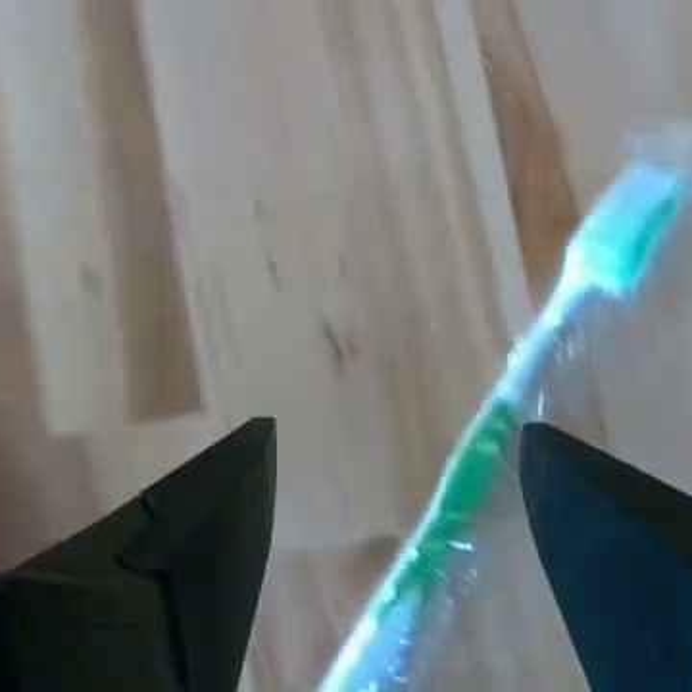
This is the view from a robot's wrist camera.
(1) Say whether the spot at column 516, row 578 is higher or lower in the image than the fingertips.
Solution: lower
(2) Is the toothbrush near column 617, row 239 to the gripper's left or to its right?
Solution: right
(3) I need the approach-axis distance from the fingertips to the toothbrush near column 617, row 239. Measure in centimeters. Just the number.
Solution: 5.3
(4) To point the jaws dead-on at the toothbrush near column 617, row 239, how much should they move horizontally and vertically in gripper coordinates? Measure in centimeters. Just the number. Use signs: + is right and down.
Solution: 5.6, -3.0
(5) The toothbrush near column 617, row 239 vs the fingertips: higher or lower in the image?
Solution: higher
